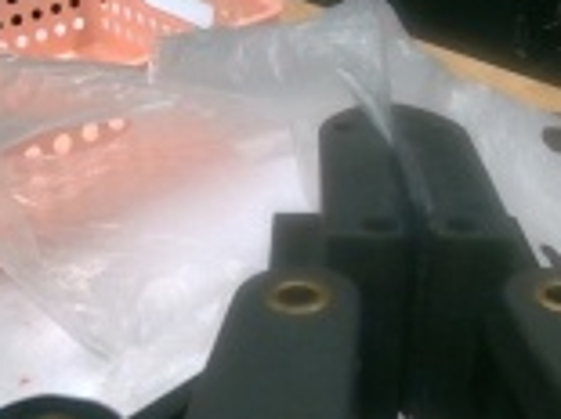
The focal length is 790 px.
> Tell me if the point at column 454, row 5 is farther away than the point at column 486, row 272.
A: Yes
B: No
A: Yes
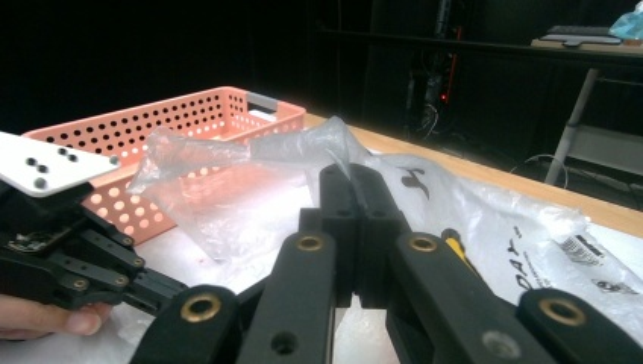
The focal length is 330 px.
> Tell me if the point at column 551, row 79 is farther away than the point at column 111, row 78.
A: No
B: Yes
B: Yes
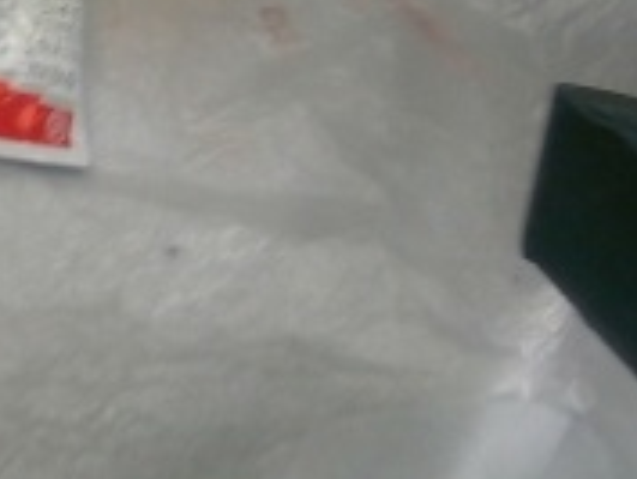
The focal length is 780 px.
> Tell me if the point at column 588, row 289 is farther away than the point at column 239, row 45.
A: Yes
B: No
B: No
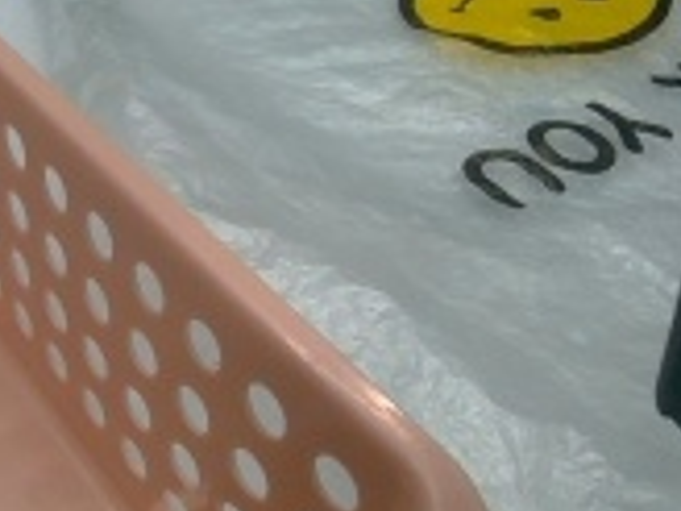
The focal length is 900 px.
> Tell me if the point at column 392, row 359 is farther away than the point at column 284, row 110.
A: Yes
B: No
B: No
